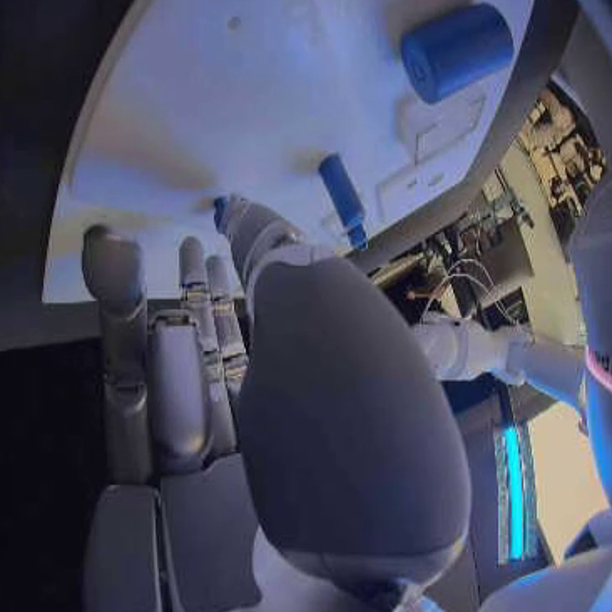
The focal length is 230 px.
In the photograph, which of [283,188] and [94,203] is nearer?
[94,203]

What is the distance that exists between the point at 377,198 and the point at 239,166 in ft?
0.569

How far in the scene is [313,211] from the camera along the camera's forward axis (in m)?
0.210

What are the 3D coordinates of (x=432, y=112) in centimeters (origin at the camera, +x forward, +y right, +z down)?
(12.2, 8.9, -10.5)

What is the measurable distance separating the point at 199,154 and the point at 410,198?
27.5 cm

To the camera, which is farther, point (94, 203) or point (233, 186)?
point (233, 186)

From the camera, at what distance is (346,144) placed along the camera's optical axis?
0.146 metres

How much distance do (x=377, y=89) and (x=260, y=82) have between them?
74 mm

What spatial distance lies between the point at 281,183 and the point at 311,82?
0.066 m

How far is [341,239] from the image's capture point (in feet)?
1.007

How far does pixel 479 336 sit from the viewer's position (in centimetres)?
40.2

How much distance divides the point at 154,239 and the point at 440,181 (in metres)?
0.333

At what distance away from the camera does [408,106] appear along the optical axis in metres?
0.129

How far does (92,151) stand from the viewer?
0.193 feet

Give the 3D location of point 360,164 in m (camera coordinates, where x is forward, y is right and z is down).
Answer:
(0.176, 0.048, -0.095)

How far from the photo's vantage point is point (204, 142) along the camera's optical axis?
0.308 feet

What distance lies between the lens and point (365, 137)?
147 millimetres

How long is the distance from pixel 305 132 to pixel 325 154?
2.9 centimetres

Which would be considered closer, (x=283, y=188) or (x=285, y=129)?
(x=285, y=129)

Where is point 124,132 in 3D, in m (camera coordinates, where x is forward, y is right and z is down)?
(0.064, -0.073, -0.060)

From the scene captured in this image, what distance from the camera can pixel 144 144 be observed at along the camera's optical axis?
7.5 centimetres

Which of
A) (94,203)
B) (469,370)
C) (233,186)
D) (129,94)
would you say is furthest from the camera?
(469,370)

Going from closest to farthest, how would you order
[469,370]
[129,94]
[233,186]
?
[129,94]
[233,186]
[469,370]
